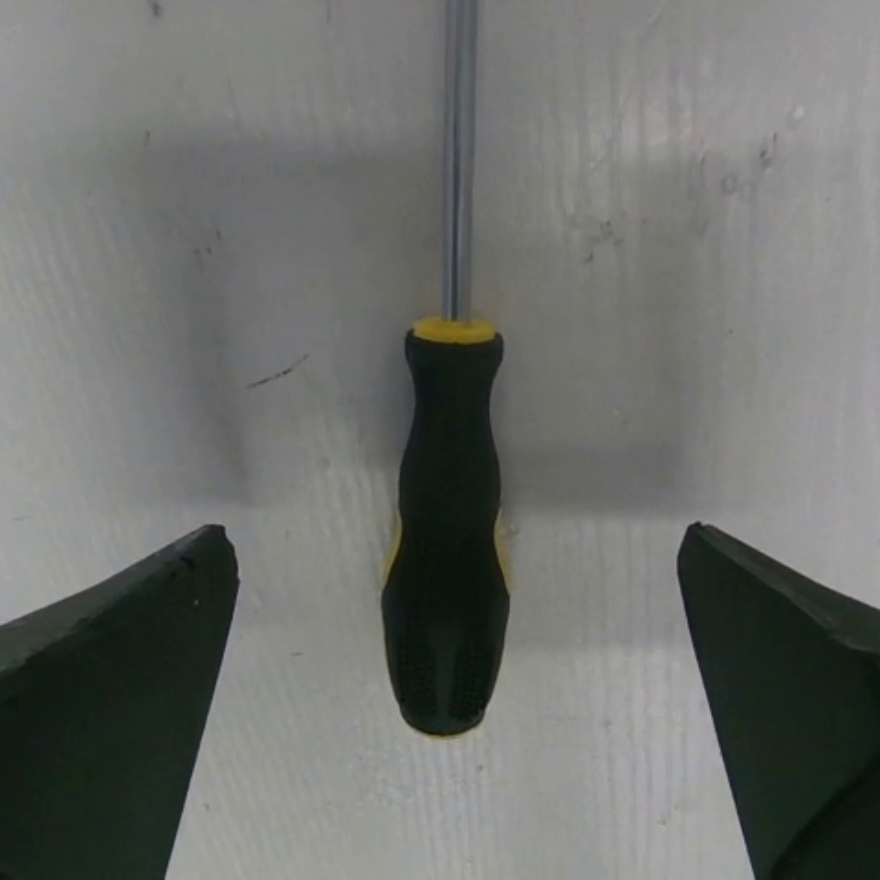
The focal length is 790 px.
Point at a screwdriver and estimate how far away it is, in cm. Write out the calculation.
Position in the image: (446, 587)
Opposite edges: (445, 138), (445, 736)
Span in pixels = 736 - 138 = 598 px
Physical span: about 11.1 cm
Distance = focal length * physical span / span in pixels = 790 * 11.1 / 598 = 14.7 cm
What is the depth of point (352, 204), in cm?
13.9
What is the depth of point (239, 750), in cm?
19.1
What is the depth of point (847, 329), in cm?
14.6
